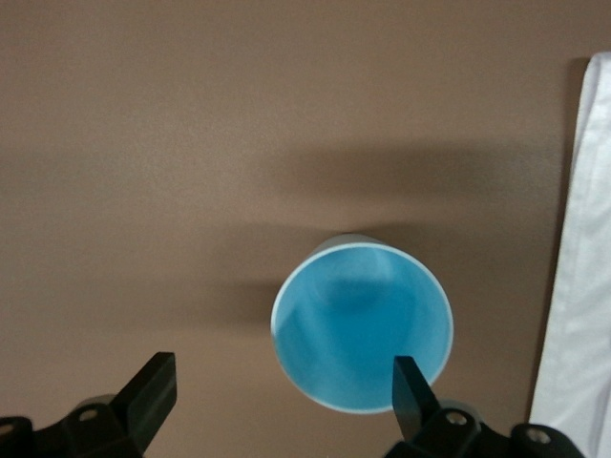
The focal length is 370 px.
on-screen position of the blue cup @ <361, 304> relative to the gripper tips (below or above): above
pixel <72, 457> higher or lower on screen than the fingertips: lower
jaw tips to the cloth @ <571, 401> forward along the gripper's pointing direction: 0.072 meters
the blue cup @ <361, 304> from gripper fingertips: 0.087 meters
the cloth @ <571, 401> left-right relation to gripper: right
